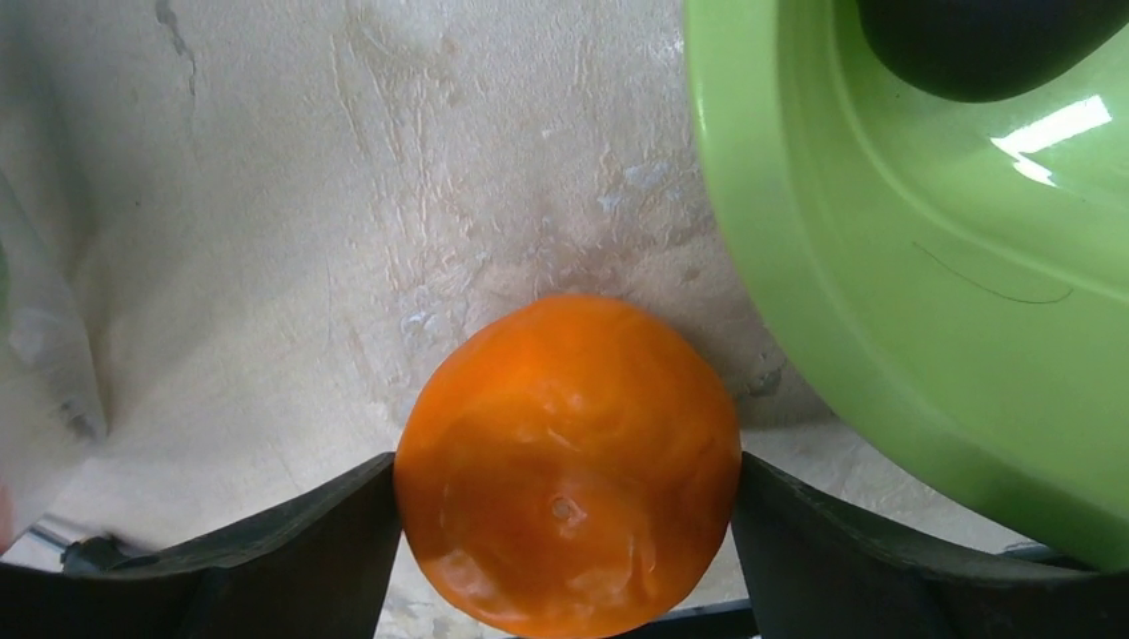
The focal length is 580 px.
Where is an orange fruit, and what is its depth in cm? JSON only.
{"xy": [567, 458], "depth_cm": 11.0}
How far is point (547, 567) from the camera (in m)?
0.114
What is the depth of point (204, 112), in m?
0.166
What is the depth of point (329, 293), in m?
0.181
